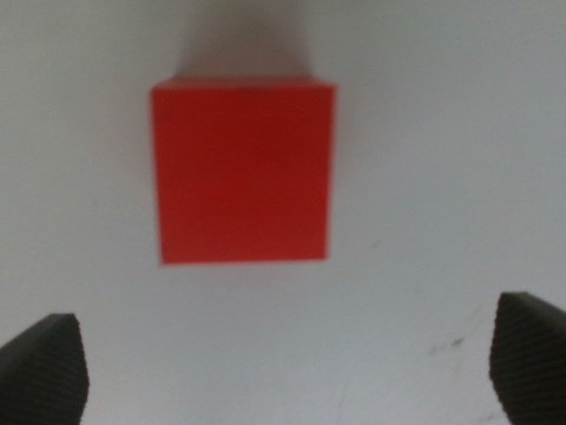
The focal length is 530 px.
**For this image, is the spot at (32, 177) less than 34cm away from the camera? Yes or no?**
Yes

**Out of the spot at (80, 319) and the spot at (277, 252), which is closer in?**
The spot at (277, 252) is nearer the lens.

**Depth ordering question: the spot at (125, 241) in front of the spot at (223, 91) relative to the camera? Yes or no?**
No

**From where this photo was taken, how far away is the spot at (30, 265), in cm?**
It's roughly 20.4cm from the lens.

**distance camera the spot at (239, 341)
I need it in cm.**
Around 22.0cm.

